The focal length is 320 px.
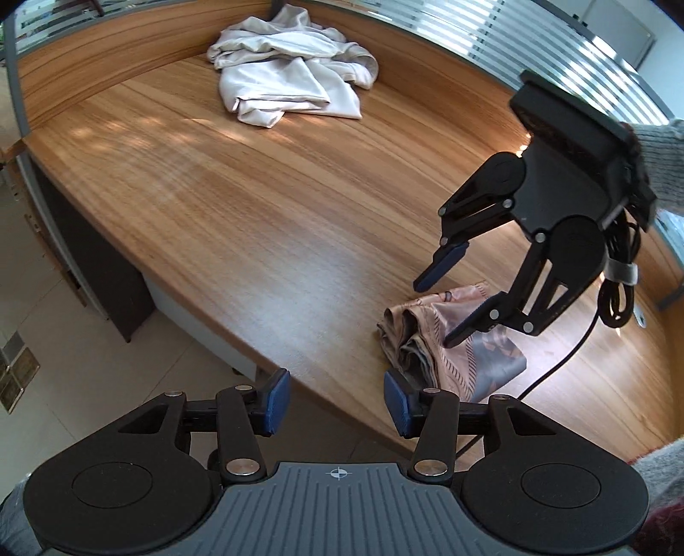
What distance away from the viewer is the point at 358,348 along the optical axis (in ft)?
0.803

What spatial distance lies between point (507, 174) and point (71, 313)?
128.6 centimetres

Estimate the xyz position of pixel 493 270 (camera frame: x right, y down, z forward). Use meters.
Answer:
(0.183, -0.031, 0.346)

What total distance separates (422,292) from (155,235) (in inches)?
9.72

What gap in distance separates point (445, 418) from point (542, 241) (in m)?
0.185

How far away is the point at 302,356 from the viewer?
0.228m

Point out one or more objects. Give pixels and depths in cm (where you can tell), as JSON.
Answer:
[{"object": "black cable", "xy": [565, 359]}, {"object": "folded pink patterned silk cloth", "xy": [452, 347], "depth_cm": 22.4}, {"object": "striped glass partition", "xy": [556, 43]}, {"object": "wooden table", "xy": [257, 213], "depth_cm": 28.6}, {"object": "crumpled white garment", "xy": [291, 64], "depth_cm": 43.1}]

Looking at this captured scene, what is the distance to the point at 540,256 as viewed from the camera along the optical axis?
19.8 cm

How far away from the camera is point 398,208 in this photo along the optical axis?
35.0 centimetres

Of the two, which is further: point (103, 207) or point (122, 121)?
point (122, 121)

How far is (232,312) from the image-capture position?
0.229 m

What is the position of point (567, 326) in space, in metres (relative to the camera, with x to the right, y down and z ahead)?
(0.302, 0.041, 0.343)

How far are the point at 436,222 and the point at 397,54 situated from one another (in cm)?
44.5

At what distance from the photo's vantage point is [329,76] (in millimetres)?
433

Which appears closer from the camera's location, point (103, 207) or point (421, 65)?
point (103, 207)

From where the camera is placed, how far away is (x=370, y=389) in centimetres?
22.9

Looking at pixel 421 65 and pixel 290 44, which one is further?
pixel 421 65

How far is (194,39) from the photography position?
42.5 centimetres
